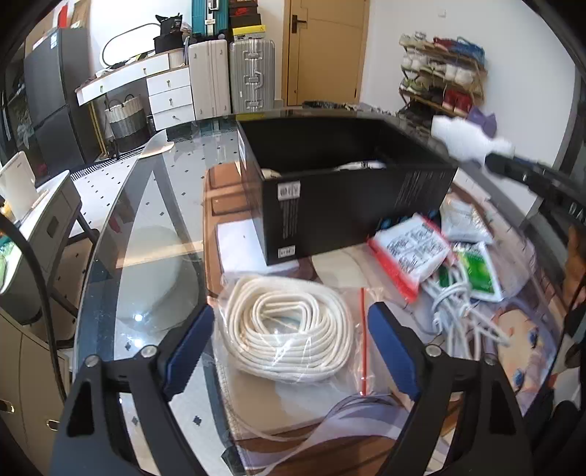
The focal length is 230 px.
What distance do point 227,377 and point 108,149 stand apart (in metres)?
2.239

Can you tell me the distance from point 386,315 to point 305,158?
182 millimetres

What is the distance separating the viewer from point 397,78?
4.994 feet

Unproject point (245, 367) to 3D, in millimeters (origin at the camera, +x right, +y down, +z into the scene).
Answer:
(-25, 67, 106)

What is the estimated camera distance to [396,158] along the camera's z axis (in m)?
0.222

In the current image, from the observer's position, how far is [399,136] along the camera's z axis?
0.207 meters

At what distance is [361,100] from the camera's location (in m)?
2.119

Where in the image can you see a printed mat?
[527, 329]

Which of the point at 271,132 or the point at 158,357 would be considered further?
the point at 271,132

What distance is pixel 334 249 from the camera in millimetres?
169

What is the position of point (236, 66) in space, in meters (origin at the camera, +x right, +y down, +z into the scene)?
(-0.406, -1.300, 1.240)

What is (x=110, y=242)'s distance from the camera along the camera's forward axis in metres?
0.181

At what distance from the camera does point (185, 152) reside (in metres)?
0.321

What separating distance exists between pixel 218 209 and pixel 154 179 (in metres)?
0.146

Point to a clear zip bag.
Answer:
(289,329)

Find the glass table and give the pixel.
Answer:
[146, 204]

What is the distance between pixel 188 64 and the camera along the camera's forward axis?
3.681ft

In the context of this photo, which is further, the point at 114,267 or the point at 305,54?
the point at 305,54

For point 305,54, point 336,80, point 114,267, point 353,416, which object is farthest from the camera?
point 336,80

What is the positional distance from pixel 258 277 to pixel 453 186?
0.327 m
